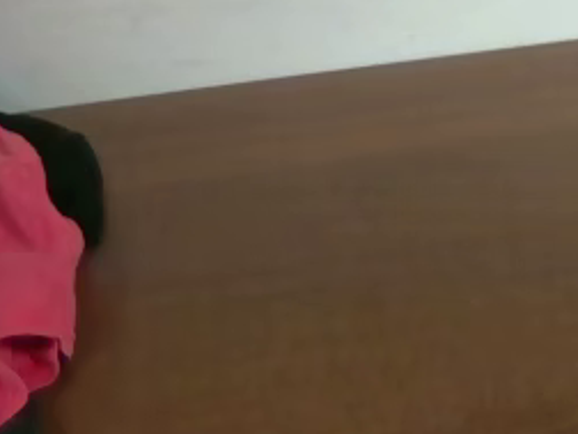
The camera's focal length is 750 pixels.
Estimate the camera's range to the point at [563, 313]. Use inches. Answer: 13.9 in.
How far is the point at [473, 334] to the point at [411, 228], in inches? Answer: 3.6 in.
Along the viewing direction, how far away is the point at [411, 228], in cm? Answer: 42.5 cm.
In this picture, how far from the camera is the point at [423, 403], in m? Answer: 0.320 m.
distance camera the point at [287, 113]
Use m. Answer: 0.566 m.
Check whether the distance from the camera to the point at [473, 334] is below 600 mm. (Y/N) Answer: Y.
